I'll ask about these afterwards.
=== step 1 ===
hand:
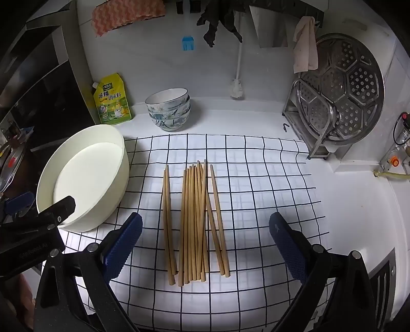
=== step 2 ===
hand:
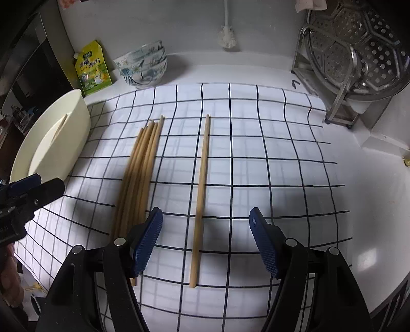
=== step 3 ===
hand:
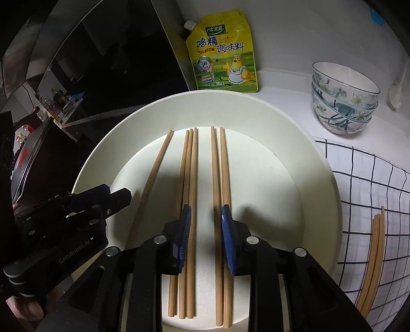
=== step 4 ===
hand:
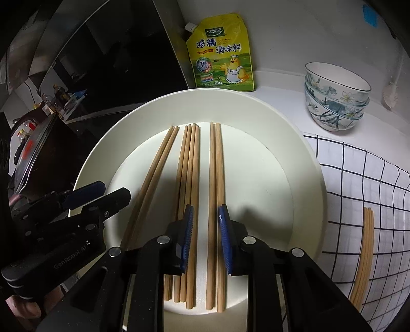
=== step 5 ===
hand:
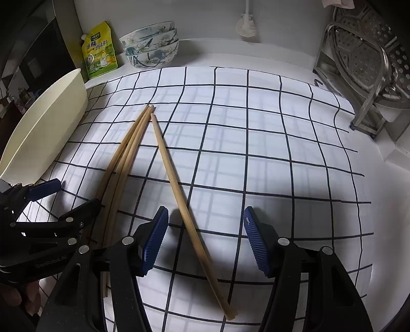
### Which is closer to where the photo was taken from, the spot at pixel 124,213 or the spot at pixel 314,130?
The spot at pixel 124,213 is in front.

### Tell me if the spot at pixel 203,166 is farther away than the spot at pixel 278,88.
no

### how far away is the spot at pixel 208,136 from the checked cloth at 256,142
It comes to 5.2 cm.

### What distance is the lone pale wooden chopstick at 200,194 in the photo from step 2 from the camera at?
It's 17.9 cm away.

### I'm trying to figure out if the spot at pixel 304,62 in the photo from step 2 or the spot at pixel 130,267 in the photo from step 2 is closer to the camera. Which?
The spot at pixel 130,267 in the photo from step 2 is closest.

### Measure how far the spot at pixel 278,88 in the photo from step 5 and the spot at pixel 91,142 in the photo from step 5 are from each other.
Roughly 27.2 cm.

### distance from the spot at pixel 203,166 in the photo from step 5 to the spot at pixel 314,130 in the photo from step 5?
Just about 15.4 cm.

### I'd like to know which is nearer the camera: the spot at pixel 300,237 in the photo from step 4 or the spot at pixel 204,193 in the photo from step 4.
The spot at pixel 300,237 in the photo from step 4, by the look of it.

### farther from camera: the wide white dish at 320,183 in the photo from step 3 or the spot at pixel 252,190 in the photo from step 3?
That's the spot at pixel 252,190 in the photo from step 3.

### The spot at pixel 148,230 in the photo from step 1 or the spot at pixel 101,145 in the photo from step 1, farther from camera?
I'd go with the spot at pixel 101,145 in the photo from step 1.

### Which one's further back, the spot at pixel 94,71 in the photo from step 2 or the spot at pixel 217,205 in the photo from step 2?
That would be the spot at pixel 94,71 in the photo from step 2.

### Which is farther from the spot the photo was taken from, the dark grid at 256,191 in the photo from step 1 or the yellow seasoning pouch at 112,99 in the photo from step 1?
My answer is the yellow seasoning pouch.

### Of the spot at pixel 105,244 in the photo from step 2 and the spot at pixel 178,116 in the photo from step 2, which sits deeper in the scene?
the spot at pixel 178,116 in the photo from step 2

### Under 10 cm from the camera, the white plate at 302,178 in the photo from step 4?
no

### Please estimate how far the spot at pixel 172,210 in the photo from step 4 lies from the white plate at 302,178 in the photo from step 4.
Just about 14.2 cm.

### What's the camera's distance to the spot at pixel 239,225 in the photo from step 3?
About 9.4 cm from the camera.

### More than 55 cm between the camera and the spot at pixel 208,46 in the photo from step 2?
no

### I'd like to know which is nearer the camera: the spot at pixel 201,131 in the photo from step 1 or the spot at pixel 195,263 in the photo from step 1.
The spot at pixel 195,263 in the photo from step 1, by the look of it.

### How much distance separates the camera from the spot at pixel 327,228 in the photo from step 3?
The depth is 8.8 cm.

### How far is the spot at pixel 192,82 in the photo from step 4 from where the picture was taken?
That's 29.5 cm.

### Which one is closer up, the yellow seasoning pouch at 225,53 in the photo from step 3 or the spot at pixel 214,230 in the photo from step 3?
The spot at pixel 214,230 in the photo from step 3 is in front.

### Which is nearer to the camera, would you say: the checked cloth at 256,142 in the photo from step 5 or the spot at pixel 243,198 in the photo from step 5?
The spot at pixel 243,198 in the photo from step 5 is closer.

